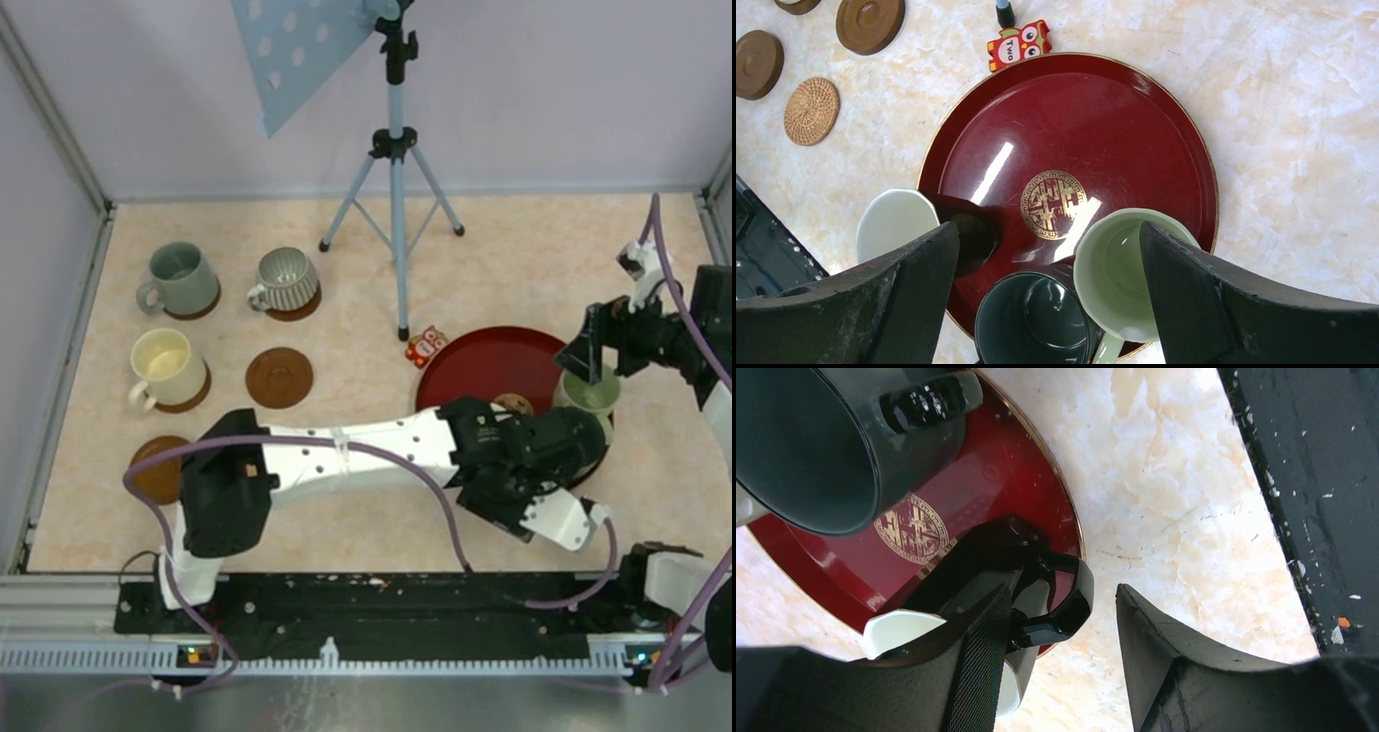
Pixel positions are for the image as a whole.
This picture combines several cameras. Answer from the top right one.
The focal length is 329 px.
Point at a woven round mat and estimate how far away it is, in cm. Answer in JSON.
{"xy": [810, 110], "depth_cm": 45.6}
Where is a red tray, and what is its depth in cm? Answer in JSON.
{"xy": [1077, 114], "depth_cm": 33.9}
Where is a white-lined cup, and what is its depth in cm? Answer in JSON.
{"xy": [892, 220], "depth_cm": 25.4}
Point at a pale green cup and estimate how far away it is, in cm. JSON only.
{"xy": [1123, 266], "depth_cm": 30.2}
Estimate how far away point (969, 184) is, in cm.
36.8
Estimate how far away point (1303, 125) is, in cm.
28.0
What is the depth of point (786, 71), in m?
0.491
